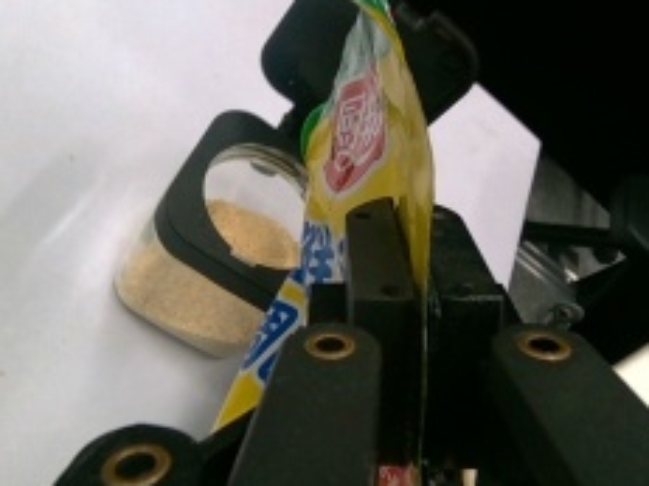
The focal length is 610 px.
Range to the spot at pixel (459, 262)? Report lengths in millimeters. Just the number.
91
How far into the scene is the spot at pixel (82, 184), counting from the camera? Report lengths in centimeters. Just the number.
29.8
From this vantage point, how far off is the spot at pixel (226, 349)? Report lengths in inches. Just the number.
11.3
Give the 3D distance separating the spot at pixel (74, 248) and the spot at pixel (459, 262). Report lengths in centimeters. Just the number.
23.5
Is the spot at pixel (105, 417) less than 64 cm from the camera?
yes
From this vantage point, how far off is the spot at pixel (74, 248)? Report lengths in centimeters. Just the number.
28.3
